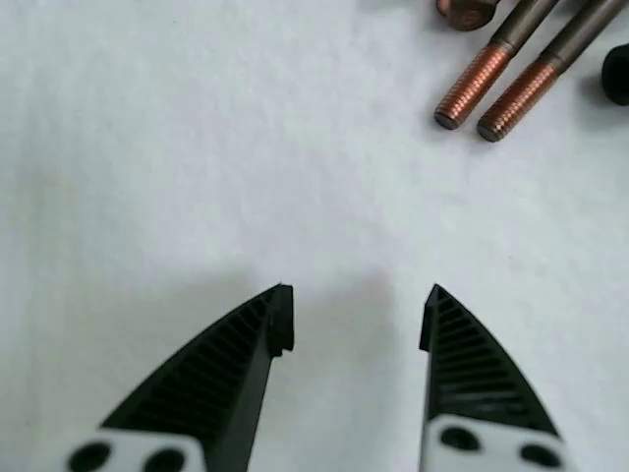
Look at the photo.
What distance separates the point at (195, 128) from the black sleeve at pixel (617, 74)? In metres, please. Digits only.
0.137
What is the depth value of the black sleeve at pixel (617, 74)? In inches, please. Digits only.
5.4
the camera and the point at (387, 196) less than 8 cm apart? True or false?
False
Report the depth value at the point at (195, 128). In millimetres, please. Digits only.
156
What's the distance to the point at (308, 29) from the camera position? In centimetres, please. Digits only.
15.7
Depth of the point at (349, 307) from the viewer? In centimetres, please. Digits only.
14.1
